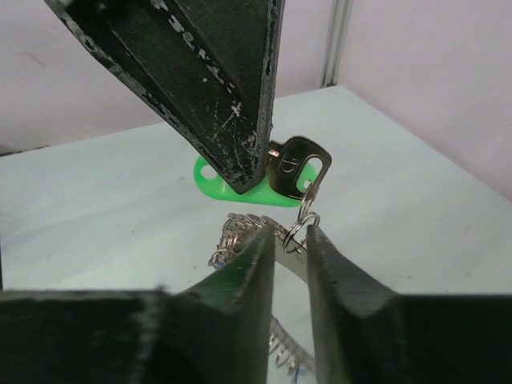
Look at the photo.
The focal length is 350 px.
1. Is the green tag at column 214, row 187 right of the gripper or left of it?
Left
